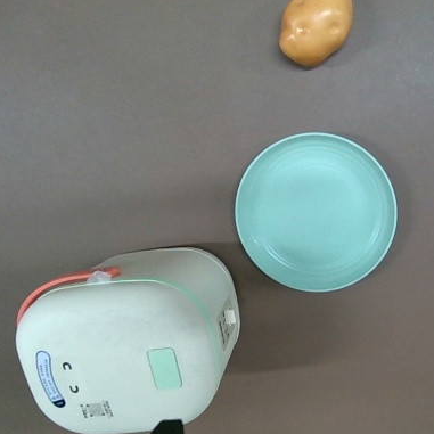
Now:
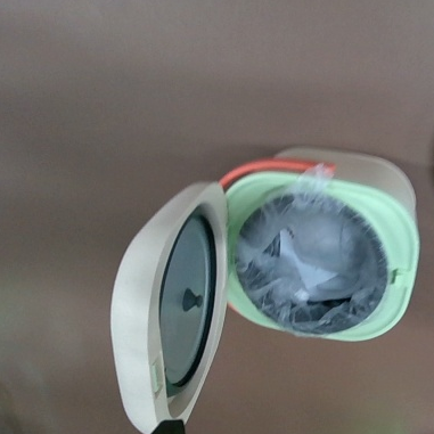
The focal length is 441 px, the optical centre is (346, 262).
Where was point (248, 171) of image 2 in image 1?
[43, 291]
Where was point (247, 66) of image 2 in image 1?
[56, 198]
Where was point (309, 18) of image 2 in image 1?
[96, 148]
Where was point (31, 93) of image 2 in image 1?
out of view
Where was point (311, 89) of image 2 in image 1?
[117, 203]
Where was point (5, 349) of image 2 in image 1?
out of view
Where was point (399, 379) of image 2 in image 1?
out of view
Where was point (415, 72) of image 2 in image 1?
[198, 169]
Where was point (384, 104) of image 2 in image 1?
[182, 200]
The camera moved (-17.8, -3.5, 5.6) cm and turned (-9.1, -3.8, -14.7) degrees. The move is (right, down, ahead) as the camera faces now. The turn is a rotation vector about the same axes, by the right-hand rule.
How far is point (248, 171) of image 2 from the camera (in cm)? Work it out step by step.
Same point in image 1: (43, 291)
Lens distortion: too large to triangulate
Depth by eye ≈ 39.4 cm
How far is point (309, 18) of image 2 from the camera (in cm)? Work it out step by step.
Same point in image 1: (96, 148)
Lens distortion: small
With the camera's turn undone = (96, 148) rotated by (9.1, 3.8, 14.7) degrees = (165, 16)
Shift in x = 165 − 309 = -144 px
Pixels from centre = 165 − 346 = -181 px
Depth = (focal length × move right − pixels from centre × move ahead) ÷ shift = (441 × (-17.8) − (-181) × 5.6) ÷ (-144) = (-7849.8 − (-1013.6)) ÷ (-144) = -6836.2 ÷ (-144) = 47.5 cm
